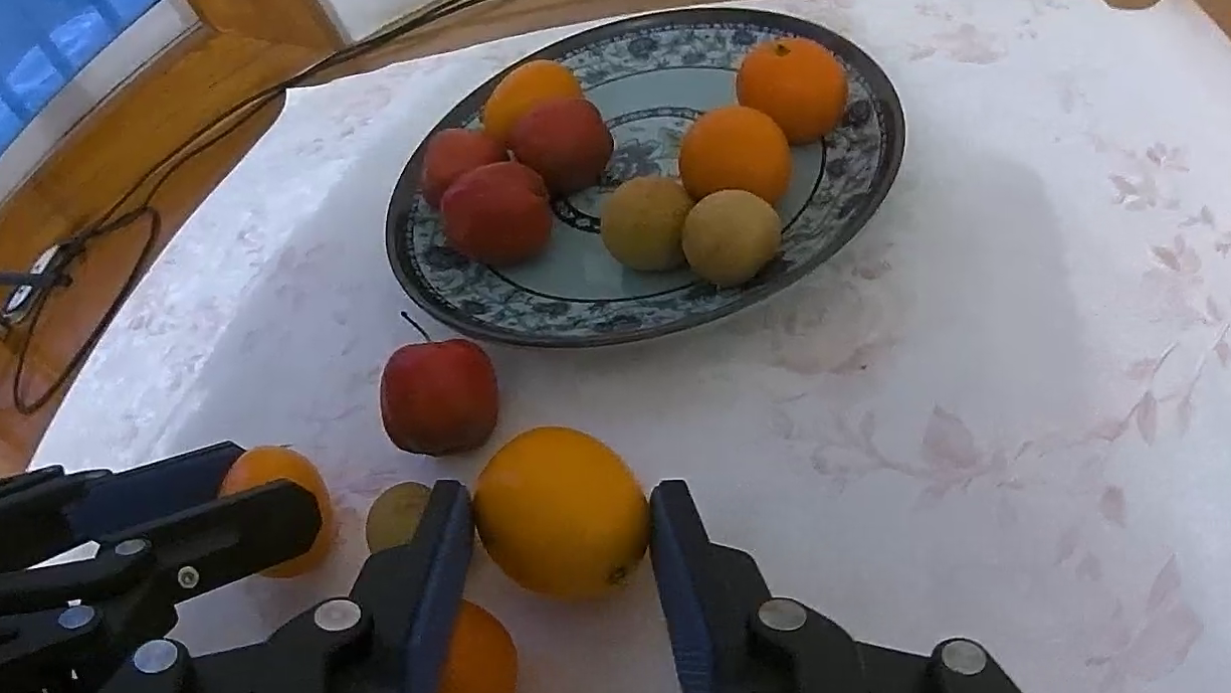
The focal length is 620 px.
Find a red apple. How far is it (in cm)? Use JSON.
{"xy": [437, 387], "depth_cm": 14.5}
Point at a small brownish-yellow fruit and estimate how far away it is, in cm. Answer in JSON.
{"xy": [733, 233], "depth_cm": 14.2}
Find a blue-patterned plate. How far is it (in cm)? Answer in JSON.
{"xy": [654, 69], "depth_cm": 23.7}
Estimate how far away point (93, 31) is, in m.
0.581
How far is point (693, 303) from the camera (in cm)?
15.4
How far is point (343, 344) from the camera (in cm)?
20.9
